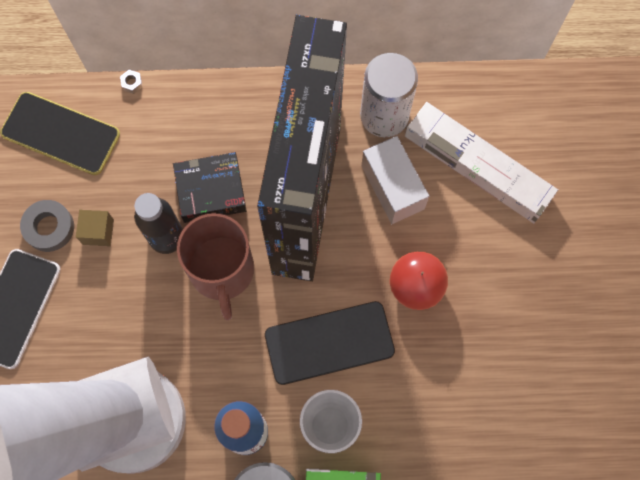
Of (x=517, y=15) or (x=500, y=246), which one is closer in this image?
(x=500, y=246)

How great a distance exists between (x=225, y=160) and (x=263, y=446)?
1.203 feet

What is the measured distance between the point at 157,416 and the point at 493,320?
44.2 centimetres

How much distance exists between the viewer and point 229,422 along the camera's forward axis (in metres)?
0.964

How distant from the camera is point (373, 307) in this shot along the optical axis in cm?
114.0

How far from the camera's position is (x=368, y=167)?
3.805 feet

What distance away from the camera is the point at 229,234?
1148 mm

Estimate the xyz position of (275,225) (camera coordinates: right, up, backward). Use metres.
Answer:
(-0.046, 0.015, -0.933)

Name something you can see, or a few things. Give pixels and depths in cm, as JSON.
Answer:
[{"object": "block", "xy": [94, 228], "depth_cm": 113.7}, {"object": "bottle", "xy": [157, 223], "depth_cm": 106.3}]

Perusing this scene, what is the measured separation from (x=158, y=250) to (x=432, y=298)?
0.353 m

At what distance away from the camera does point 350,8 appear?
5.447 feet

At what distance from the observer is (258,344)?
113.5 centimetres

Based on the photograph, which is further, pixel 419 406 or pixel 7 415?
pixel 419 406

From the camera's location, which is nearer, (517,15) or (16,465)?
(16,465)

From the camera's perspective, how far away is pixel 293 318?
114.4cm

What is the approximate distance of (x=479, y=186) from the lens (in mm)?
1190

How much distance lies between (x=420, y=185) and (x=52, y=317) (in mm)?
496

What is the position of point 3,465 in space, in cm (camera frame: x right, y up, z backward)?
(-14.6, -10.4, -41.4)
